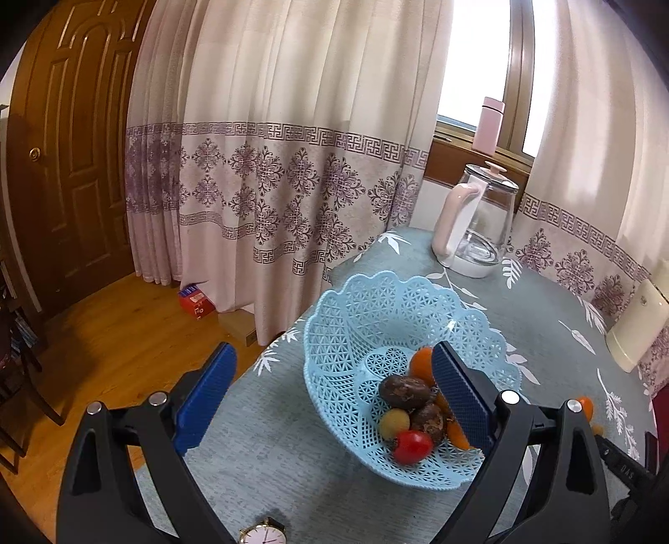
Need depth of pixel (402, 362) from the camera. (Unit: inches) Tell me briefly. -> Depth: 10 inches.
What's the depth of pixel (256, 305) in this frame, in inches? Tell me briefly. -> The depth is 37 inches.
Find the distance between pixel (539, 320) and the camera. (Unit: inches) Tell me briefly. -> Close to 13 inches.
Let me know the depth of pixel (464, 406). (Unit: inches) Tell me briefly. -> Somewhere near 3 inches.
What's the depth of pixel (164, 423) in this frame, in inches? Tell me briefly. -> About 2 inches.
